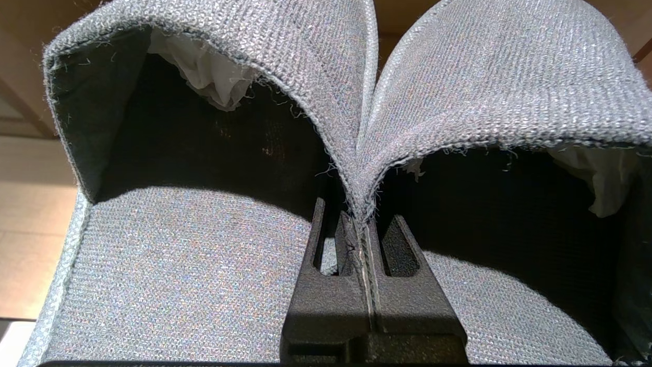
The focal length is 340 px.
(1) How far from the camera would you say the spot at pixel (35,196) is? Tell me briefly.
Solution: Relative to the camera, the spot at pixel (35,196) sits at a depth of 0.755 metres.
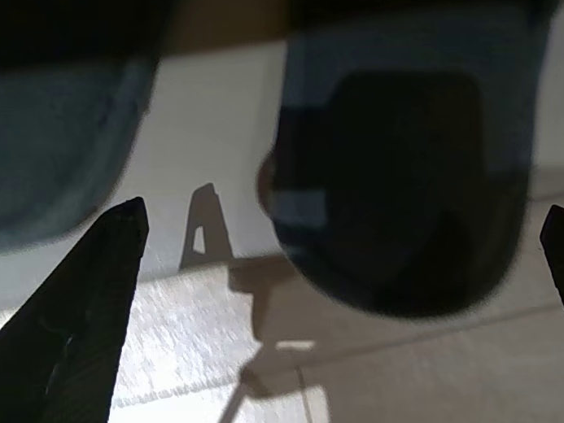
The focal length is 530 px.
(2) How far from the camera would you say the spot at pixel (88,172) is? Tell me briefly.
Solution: Relative to the camera, the spot at pixel (88,172) sits at a depth of 0.177 metres.
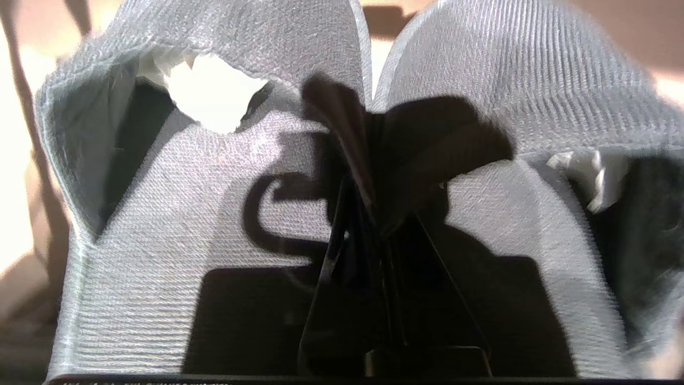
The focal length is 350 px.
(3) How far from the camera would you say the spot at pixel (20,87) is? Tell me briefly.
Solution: Relative to the camera, the spot at pixel (20,87) sits at a depth of 0.443 metres.
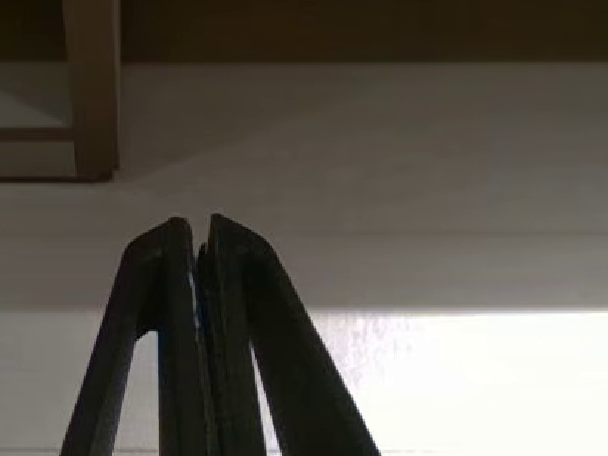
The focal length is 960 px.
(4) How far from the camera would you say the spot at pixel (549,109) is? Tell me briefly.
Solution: Relative to the camera, the spot at pixel (549,109) sits at a depth of 0.961 metres.
